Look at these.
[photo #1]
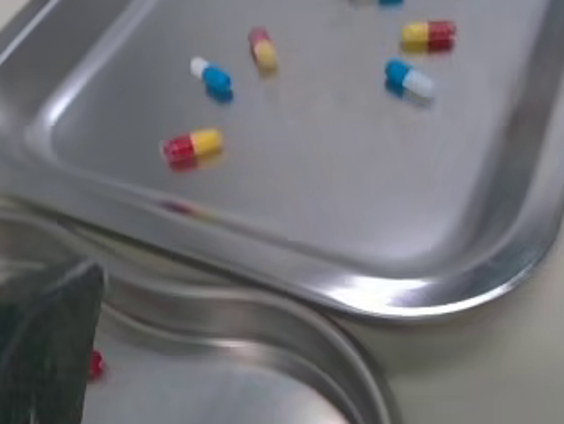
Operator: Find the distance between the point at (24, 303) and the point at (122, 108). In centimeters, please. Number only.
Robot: 19.9
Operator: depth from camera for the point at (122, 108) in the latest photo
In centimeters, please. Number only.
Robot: 26.7
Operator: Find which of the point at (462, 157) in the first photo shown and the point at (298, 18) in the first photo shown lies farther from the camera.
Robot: point at (298, 18) in the first photo shown
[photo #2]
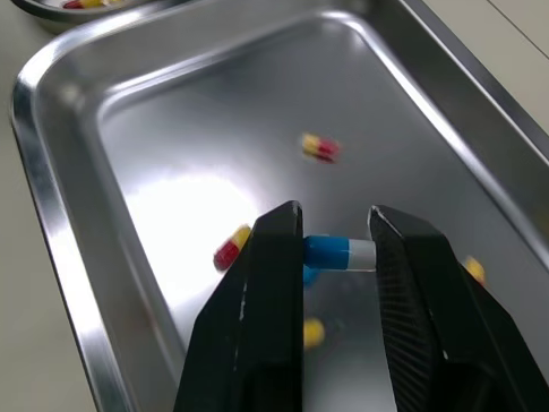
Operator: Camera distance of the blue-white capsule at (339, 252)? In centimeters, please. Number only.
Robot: 9.5
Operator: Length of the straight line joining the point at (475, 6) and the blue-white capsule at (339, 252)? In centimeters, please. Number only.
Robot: 24.1
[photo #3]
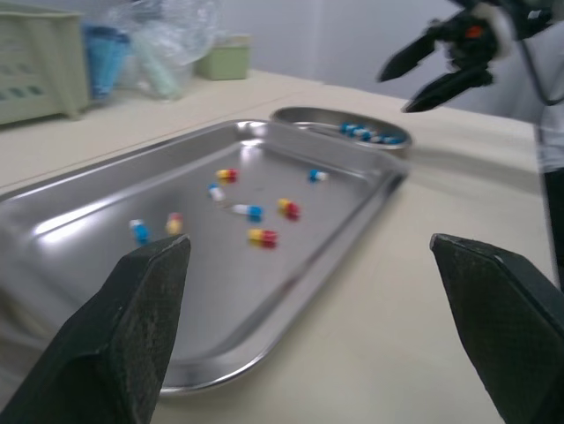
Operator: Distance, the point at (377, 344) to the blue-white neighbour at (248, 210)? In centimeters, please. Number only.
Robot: 14.1
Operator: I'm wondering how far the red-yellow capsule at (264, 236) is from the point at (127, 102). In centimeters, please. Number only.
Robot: 39.8
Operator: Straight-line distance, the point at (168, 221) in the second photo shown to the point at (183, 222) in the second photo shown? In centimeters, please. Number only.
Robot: 0.7
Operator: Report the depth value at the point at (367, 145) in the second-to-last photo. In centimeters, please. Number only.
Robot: 21.9
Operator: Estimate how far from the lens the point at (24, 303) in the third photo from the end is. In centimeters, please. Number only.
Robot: 7.7
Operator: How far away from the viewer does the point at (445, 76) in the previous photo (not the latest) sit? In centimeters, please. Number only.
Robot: 22.1
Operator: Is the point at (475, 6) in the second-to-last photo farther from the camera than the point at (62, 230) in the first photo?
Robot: yes
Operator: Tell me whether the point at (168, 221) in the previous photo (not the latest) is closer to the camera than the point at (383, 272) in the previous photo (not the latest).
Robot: no
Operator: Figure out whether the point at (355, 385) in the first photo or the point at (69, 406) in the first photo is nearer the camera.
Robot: point at (69, 406) in the first photo
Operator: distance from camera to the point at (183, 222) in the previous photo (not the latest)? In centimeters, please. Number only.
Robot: 20.2
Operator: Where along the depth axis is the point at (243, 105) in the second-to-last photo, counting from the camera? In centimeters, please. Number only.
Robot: 22.9
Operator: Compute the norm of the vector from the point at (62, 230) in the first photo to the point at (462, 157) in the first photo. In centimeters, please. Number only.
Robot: 13.1
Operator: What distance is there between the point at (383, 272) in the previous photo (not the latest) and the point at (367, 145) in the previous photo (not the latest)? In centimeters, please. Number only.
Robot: 14.0
